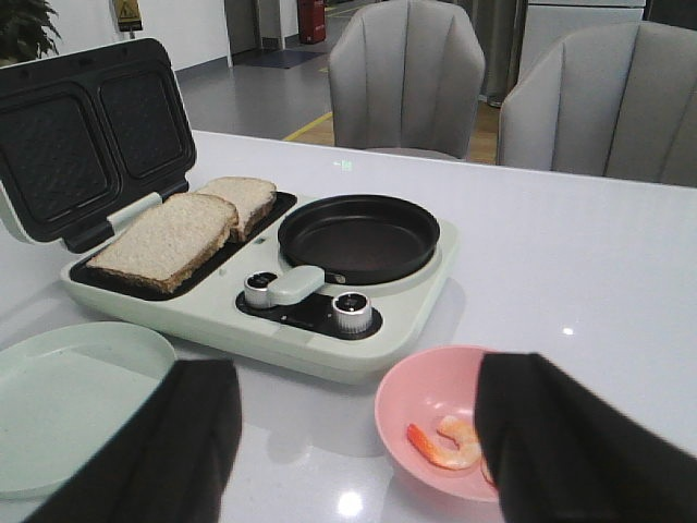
(1) What is the distance between the small curled orange-pink shrimp @ 453,454 and the spot at 258,388, measured point to point?
Solution: 17.4 centimetres or so.
(2) What is the distance between the spot at 624,81 and the spot at 518,187, measured point to point?
Solution: 59.5 centimetres or so.
(3) What is the distance between the spot at 538,483 and the spot at 391,55, measured point to point?
Solution: 181.0 centimetres or so.
